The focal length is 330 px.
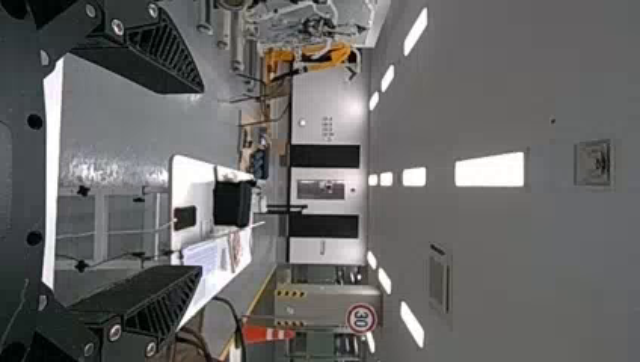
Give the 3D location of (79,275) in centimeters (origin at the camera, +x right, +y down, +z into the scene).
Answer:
(-121.8, 48.5, 163.3)

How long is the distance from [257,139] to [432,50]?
2.962m

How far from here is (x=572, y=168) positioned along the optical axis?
197.8cm

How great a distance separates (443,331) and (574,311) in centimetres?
231.0

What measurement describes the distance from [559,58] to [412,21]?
375.2 cm

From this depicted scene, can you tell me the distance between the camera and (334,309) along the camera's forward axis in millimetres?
7614

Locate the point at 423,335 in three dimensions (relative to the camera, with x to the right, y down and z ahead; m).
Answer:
(1.484, 2.262, 4.692)

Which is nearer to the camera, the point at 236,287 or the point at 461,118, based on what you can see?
the point at 461,118

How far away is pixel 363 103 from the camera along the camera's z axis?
28.801 ft

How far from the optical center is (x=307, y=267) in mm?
9105

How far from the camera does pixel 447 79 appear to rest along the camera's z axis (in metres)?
3.977

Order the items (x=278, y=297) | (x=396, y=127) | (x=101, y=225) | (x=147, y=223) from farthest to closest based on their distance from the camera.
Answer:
1. (x=278, y=297)
2. (x=396, y=127)
3. (x=147, y=223)
4. (x=101, y=225)

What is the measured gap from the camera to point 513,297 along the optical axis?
2.574m

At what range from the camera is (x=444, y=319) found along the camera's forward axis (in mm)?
3939

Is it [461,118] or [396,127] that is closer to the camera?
[461,118]

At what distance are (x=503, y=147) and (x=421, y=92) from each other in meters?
2.370

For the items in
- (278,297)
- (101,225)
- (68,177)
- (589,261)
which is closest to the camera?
(101,225)

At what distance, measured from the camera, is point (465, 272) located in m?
3.423

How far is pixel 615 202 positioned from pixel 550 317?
937 millimetres

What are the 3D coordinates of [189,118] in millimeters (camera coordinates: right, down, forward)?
(-1216, -567, 3022)

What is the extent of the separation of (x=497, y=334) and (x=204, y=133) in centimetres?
333.7

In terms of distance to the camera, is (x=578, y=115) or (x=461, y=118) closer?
(x=578, y=115)

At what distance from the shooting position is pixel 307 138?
28.681ft
